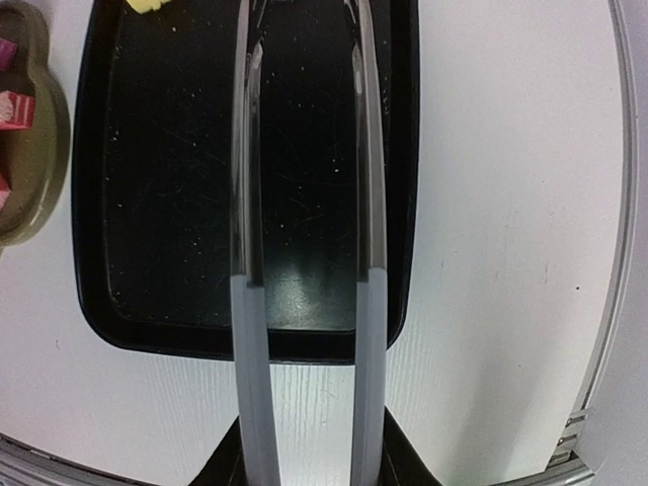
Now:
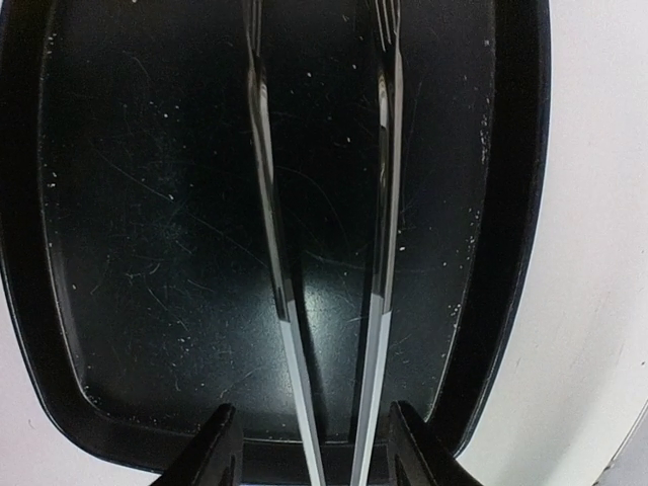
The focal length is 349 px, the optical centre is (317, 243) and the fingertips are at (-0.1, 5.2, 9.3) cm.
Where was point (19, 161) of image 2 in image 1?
[94, 122]
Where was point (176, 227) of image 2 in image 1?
[196, 160]
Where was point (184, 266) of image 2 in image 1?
[199, 186]
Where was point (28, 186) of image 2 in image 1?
[96, 141]
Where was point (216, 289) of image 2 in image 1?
[219, 199]
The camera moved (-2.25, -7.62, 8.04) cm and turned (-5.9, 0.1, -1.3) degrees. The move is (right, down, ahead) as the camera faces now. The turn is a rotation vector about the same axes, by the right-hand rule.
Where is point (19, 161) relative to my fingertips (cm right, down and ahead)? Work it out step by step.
Match in image 1: (94, 122)
Lens distortion: too large to triangulate
Depth ≈ 12.0 cm
Right of the camera ≈ -14.1 cm
Down from the camera ≈ -3.9 cm
From the fingertips = (right, down, depth) - fingertips = (-14.1, -3.9, 12.0) - (-0.1, 5.2, 9.3) = (-14.0, -9.1, 2.7) cm
Between the fingers? no
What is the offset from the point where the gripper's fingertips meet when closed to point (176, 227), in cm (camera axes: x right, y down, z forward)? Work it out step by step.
Match in image 1: (196, 160)
Lens distortion: small
With the camera's turn undone = (196, 160) rotated by (5.9, -0.1, 1.3) degrees = (194, 118)
Shift in y = 118 - 227 = -109 px
Pixels from centre = 118 - 243 = -125 px
Depth = (focal length × move down - pixels from centre × move ahead) / shift = (349 × (-7.62) - (-125) × 8.04) / (-109) = (-2659.38 - (-1005)) / (-109) = -1654.38 / (-109) = 15.2 cm
Right of the camera ≈ -6.5 cm
Down from the camera ≈ -0.7 cm
From the fingertips = (right, down, depth) - fingertips = (-6.5, -0.7, 15.2) - (-0.1, 5.2, 9.3) = (-6.4, -5.9, 5.9) cm
Between the fingers? no
